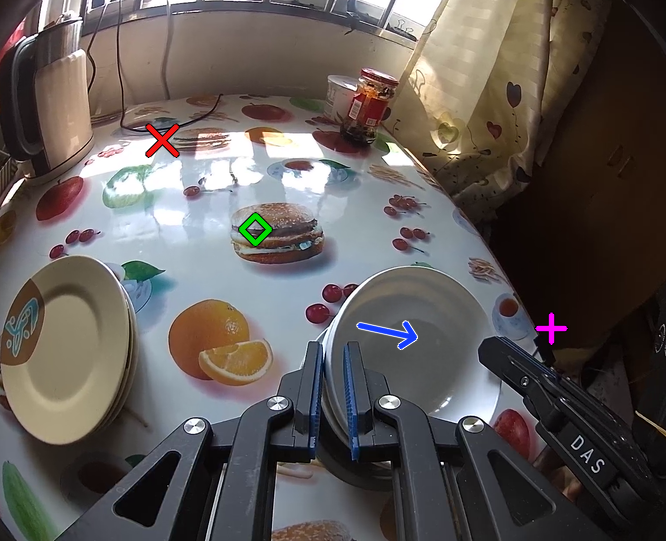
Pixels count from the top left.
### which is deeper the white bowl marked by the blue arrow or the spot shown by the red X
The more distant is the spot shown by the red X.

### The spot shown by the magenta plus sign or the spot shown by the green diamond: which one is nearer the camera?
The spot shown by the green diamond.

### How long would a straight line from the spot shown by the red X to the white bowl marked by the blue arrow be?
Just about 0.411 m.

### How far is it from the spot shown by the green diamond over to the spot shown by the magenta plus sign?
About 1.058 m, straight-line.

